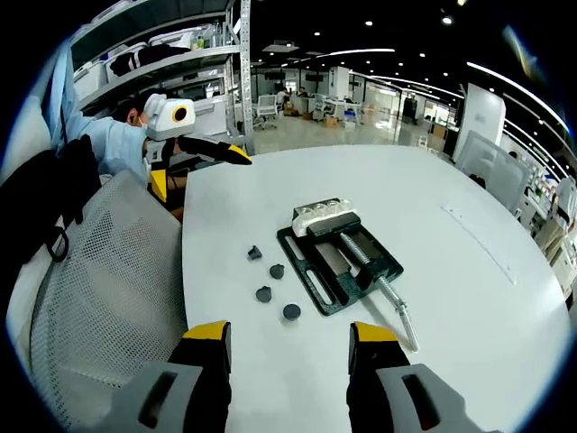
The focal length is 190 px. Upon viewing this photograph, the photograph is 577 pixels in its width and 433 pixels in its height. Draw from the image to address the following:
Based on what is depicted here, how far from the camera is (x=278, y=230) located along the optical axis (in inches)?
11.97

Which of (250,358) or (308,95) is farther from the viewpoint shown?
(308,95)

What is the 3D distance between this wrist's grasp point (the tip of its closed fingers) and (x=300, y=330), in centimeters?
7.6

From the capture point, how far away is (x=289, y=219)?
0.324 metres

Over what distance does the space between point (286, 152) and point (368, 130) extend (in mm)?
4287

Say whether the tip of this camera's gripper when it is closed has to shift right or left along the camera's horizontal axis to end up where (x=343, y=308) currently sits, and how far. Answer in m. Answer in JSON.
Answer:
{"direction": "right", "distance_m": 0.056}

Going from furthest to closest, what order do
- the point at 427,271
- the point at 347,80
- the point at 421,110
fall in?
1. the point at 421,110
2. the point at 347,80
3. the point at 427,271

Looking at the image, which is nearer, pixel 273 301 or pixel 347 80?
pixel 273 301

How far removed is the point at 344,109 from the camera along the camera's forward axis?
12.050 ft

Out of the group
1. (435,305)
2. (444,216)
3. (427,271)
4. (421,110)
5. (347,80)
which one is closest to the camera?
(435,305)

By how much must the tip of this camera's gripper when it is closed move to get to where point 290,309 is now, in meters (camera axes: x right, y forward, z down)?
(-0.005, 0.064, 0.023)

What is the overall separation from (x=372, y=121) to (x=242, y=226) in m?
5.455

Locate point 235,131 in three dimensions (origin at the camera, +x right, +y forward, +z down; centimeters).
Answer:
(-35.1, 105.3, -62.5)

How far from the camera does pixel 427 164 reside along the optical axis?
2.051 ft

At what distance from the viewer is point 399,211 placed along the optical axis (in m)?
0.351

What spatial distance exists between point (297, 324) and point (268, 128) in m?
4.294

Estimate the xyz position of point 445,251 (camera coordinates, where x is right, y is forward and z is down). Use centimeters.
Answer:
(28.8, 26.7, 4.0)

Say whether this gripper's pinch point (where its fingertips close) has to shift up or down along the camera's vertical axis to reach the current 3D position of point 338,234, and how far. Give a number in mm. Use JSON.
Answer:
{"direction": "up", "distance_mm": 55}

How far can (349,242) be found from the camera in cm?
23.3

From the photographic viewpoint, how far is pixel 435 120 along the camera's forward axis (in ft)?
12.074

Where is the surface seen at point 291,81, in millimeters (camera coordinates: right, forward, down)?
(12, 4424, -4433)

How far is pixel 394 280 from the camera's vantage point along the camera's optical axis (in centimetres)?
22.9

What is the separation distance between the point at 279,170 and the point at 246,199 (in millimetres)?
151

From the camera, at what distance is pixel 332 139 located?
10.189ft

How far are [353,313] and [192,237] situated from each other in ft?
0.886

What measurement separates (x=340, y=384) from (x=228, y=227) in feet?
0.913

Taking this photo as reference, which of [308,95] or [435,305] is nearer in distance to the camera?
[435,305]
